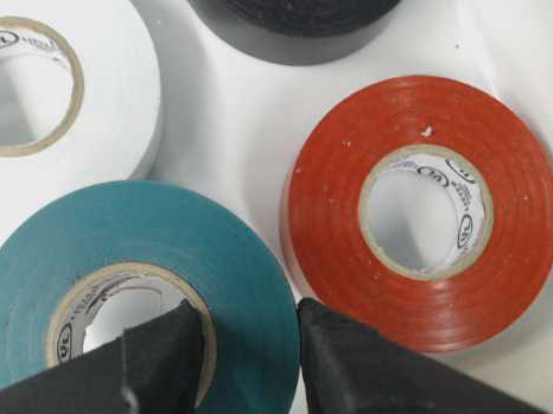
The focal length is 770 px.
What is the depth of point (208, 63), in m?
0.224
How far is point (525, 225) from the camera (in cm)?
20.8
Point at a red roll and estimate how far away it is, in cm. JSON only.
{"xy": [405, 123], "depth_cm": 20.7}
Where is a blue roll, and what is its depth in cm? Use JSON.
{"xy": [102, 225], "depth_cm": 15.9}
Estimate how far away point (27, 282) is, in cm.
15.9
